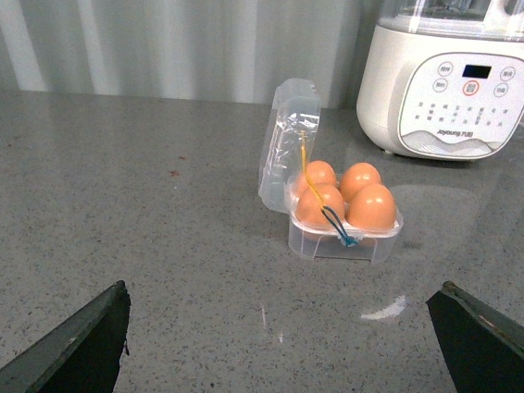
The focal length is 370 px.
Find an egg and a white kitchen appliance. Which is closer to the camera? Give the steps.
Egg: at (371, 207), depth ≈ 31.2 cm
White kitchen appliance: at (449, 82), depth ≈ 44.8 cm
Comparison: 31.2 < 44.8
Closer: egg
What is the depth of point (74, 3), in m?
0.674
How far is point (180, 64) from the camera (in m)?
0.726
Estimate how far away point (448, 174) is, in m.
0.500
